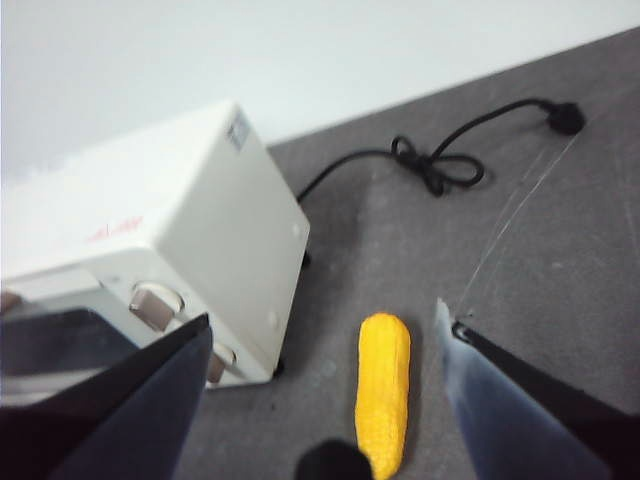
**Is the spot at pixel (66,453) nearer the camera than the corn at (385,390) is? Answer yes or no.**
yes

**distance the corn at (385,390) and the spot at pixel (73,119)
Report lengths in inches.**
30.9 in

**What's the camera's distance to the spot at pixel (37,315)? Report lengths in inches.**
14.1 in

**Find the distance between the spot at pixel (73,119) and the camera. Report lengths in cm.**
83.3 cm

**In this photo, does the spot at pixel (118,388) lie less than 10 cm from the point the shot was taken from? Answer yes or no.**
yes

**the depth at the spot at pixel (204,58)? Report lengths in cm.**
72.0 cm

